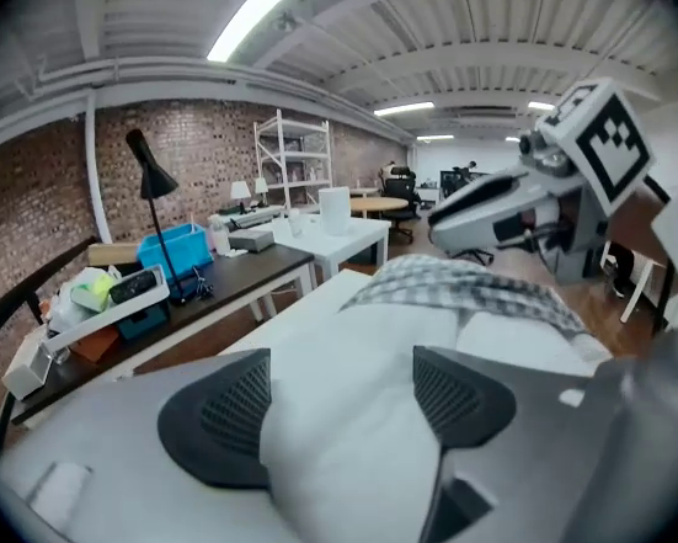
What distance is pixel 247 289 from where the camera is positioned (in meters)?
0.550

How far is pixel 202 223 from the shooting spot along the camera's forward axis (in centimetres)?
208.6

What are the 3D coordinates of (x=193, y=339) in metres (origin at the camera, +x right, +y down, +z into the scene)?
(-1.213, 0.585, 1.303)

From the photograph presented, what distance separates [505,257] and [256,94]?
4343 millimetres

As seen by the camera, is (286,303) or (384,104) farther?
(384,104)

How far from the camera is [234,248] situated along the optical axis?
2.772 ft

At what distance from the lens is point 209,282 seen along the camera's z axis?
0.579 meters

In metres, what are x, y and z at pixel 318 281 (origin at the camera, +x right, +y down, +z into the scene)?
(-0.231, 0.110, 2.051)

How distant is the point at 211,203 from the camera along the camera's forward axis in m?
2.105

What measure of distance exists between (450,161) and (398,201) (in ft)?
15.253

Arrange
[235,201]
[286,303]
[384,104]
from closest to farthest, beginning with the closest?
[286,303], [235,201], [384,104]

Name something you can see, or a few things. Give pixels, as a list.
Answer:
- black lamp (155,184)

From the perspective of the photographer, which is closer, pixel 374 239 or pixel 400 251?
pixel 374 239

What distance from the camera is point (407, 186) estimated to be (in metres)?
2.823

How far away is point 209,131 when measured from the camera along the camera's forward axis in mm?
1757

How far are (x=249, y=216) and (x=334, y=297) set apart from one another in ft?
5.719

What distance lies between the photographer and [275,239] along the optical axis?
914 millimetres

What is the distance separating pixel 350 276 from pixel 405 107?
384.2 centimetres
